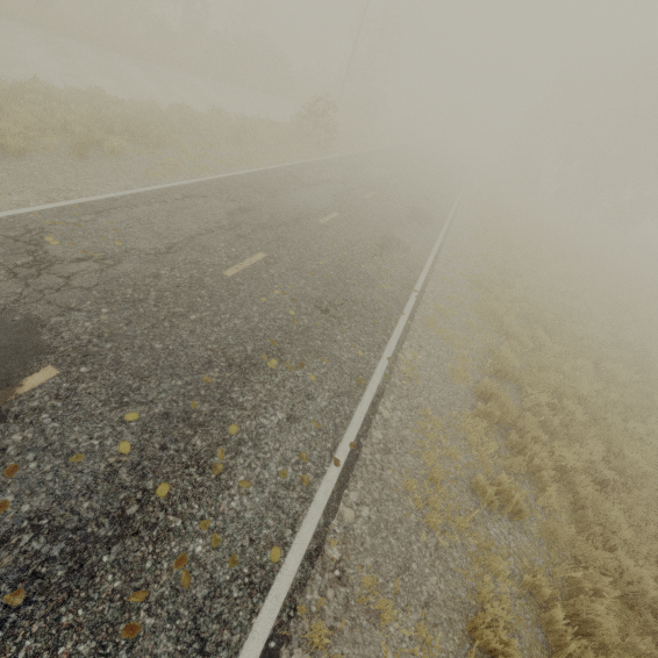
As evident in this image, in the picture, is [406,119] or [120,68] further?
[406,119]

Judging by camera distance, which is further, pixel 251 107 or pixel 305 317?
pixel 251 107

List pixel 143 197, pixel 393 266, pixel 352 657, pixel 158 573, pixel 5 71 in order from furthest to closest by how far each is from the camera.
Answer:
pixel 5 71, pixel 393 266, pixel 143 197, pixel 352 657, pixel 158 573

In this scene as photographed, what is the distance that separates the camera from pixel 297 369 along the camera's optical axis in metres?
6.28

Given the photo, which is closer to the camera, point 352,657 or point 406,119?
point 352,657

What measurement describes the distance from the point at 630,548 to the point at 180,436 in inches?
289

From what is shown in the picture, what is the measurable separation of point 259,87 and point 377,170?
17.7 m

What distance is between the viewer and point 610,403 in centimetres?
947

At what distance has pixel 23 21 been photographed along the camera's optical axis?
1984 cm

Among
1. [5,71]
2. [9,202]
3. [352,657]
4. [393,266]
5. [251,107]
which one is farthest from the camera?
[251,107]

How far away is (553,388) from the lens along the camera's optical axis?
347 inches

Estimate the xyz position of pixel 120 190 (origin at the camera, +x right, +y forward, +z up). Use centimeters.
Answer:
(-514, 908, 344)

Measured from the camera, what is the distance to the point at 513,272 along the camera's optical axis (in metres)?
15.0

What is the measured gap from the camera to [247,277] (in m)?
7.74

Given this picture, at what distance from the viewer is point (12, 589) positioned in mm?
3073

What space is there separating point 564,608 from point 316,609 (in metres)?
3.41

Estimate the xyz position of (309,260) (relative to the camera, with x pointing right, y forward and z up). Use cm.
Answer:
(-49, 937, 175)

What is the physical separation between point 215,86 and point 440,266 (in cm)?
2331

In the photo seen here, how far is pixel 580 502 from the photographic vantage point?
6650 millimetres

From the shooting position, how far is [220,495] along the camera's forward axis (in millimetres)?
4266
